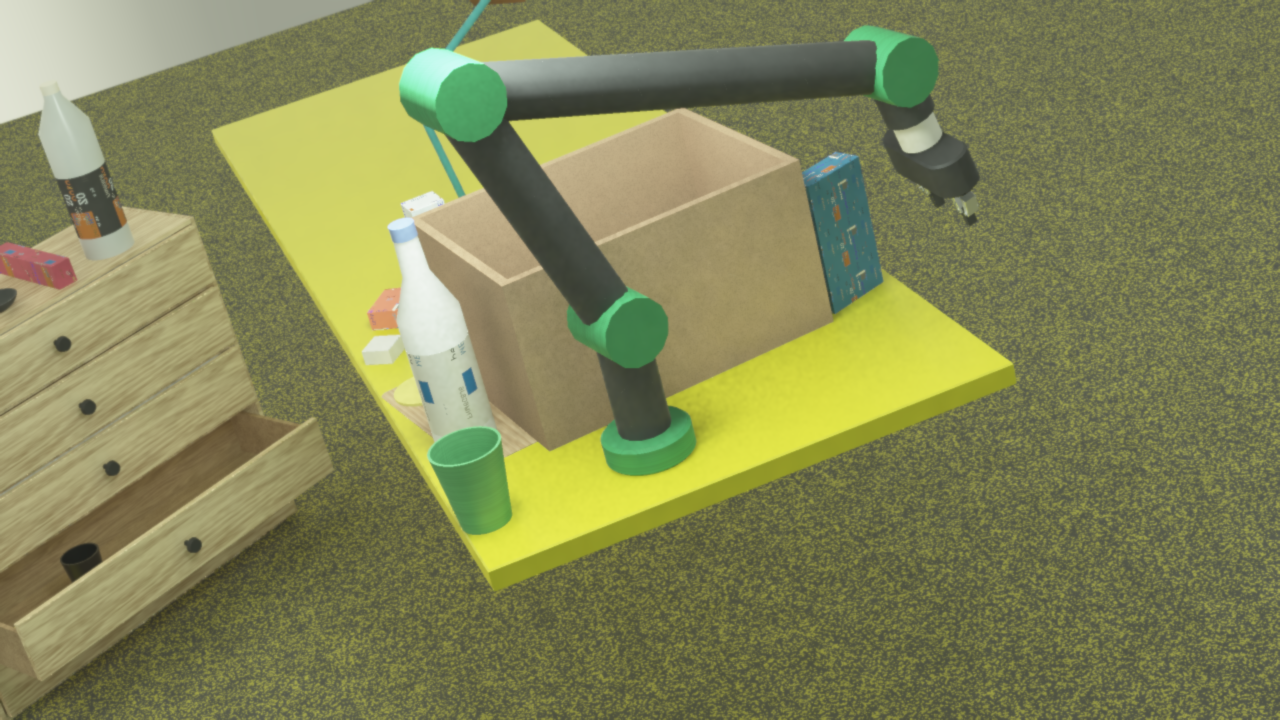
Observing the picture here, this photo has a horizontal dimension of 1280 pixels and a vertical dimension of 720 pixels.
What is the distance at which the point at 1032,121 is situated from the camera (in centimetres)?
487.0

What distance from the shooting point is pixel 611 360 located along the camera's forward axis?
2.36 meters

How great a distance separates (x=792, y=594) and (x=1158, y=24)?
7.935 feet

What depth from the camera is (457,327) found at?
8.067 feet

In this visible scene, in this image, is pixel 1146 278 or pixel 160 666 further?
pixel 1146 278

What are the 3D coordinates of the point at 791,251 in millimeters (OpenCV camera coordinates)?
(183, -131, 2568)

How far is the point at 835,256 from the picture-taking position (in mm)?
2627

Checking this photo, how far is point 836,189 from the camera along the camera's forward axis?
2.60m

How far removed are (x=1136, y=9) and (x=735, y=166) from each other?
2.97 meters

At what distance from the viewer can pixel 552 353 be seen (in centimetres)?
246.2

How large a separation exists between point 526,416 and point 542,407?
57mm

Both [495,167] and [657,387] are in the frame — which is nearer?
[495,167]

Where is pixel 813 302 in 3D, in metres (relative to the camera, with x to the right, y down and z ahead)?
(0.213, -0.070, 2.607)

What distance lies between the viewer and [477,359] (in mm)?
2624

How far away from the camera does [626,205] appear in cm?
277.8

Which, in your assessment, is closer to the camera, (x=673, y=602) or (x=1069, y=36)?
(x=673, y=602)

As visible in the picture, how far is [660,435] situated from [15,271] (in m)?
1.70
